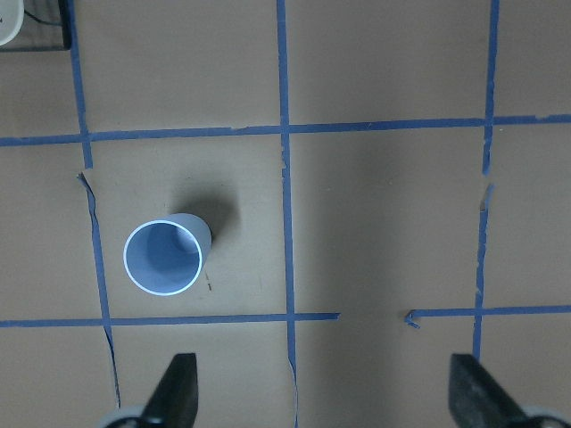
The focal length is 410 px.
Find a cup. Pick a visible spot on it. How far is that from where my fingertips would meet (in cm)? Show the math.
Where the fingertips would meet: at (320, 363), depth ≈ 16.0 cm
Cup: at (165, 251), depth ≈ 50.4 cm
Ahead = object depth - fingertip depth = 50.4 - 16.0 = 34.4 cm
Right of the fingertips ≈ -16.2 cm
Down from the fingertips ≈ -1.3 cm
Distance = sqrt(ahead^2 + right^2 + down^2) = sqrt(34.4^2 + (-16.2)^2 + (-1.3)^2) = 38.0 cm
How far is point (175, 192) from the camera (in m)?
0.511
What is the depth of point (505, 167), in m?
0.499
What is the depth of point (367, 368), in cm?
54.9
